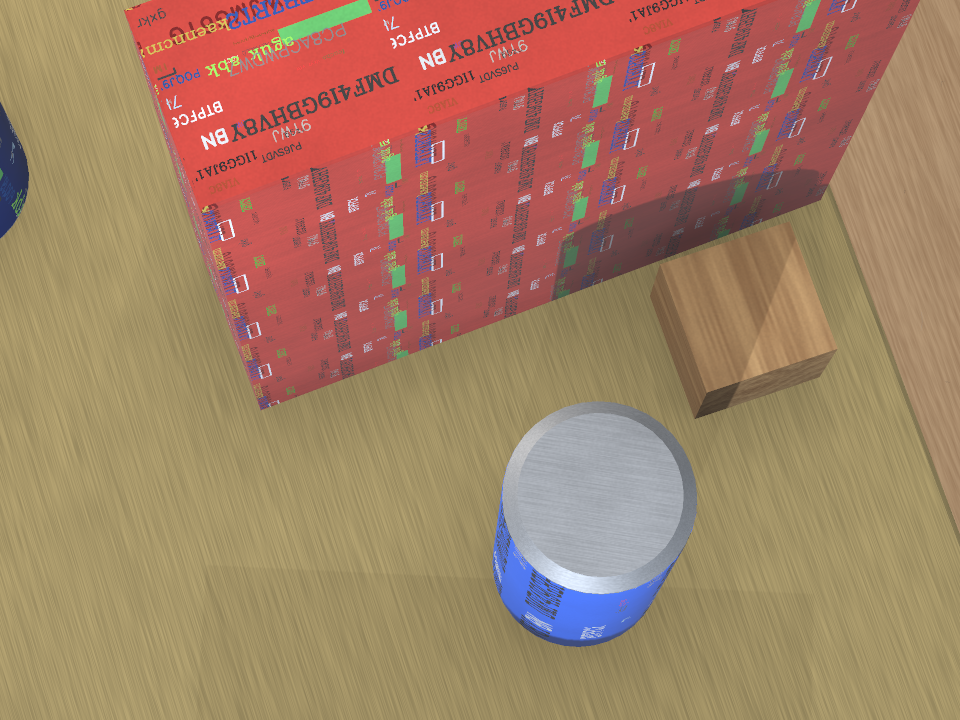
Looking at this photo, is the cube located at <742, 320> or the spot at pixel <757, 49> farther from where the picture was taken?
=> cube located at <742, 320>
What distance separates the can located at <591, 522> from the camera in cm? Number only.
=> 77.4
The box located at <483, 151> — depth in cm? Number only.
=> 72.2
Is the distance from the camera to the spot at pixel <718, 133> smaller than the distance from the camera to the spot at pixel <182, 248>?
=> Yes.
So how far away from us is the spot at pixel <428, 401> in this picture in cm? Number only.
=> 91.7
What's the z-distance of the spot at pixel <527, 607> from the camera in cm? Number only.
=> 85.2
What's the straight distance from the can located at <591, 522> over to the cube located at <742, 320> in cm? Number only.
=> 13.0
